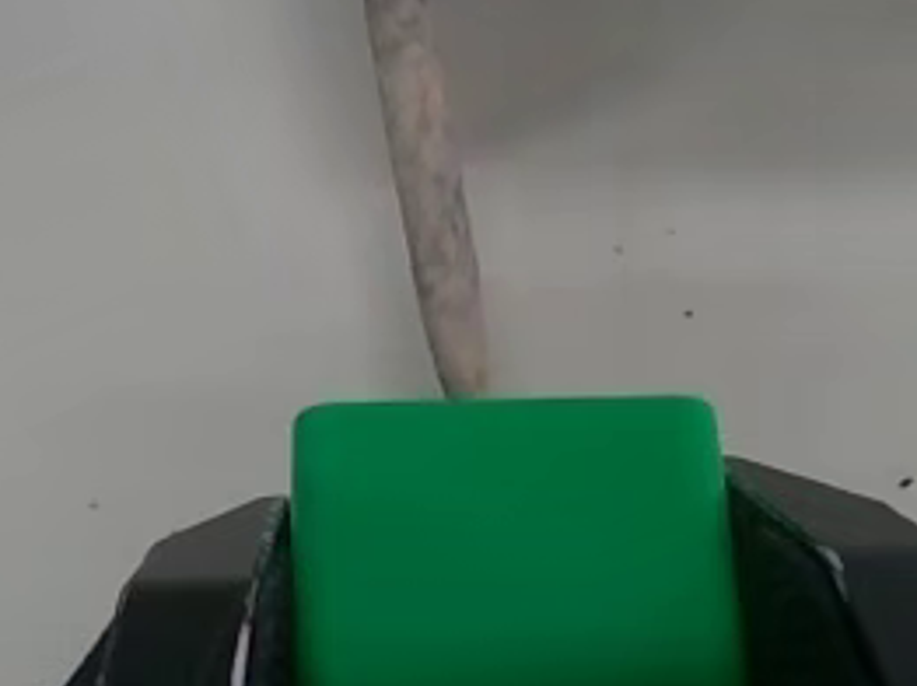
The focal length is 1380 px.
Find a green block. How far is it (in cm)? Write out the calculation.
Location: (509, 610)
Edge pixels: (300, 644), (740, 623)
Span in pixels = √((740 - 300)² + (644 - 623)²) = 441 px
Actual span ≈ 2.6 cm
Depth = focal length × actual span / span in pixels = 1380 × 2.6 / 441 = 8.1 cm
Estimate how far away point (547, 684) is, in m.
0.080
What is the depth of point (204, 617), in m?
0.073
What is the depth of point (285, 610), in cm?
8.3
